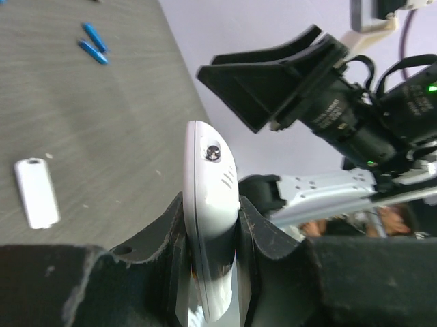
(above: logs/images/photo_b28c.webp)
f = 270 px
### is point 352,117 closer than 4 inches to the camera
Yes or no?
no

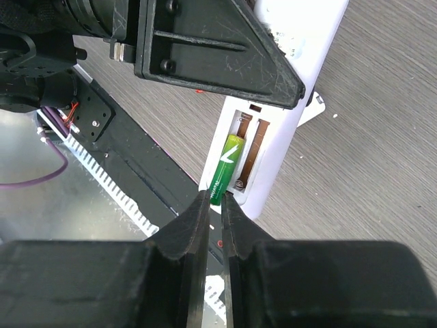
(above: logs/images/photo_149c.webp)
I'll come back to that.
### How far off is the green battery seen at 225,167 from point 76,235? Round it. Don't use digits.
eighteen inches

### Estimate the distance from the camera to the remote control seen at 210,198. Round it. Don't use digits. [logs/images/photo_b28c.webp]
three inches

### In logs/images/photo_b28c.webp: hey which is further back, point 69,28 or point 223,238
point 69,28

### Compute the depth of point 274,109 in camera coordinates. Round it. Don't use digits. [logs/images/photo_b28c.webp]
ten inches

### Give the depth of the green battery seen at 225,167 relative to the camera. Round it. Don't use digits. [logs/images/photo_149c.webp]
six inches

